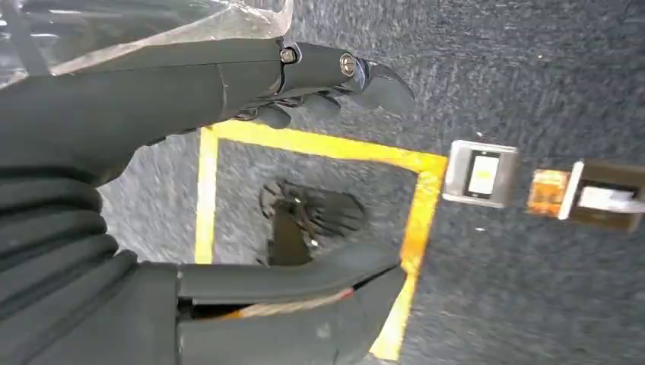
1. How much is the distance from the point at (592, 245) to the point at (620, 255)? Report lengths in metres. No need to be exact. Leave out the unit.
0.05
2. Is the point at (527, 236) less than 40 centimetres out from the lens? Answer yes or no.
no
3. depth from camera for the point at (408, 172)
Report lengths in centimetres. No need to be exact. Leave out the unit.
66
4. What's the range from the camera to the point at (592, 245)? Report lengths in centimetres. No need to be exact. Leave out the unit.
61
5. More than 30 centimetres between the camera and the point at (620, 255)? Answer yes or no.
yes
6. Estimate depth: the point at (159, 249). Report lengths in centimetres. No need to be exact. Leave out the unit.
88
